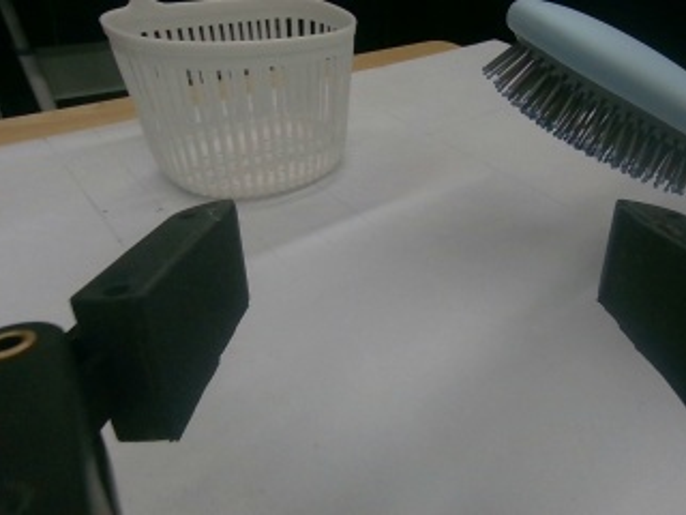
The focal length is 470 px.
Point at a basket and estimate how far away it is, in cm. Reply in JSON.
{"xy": [234, 65], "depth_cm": 23.2}
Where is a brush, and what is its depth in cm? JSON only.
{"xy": [586, 80], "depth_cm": 18.0}
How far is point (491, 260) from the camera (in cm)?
26.2
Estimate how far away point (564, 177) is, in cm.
34.7
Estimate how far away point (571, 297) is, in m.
0.245
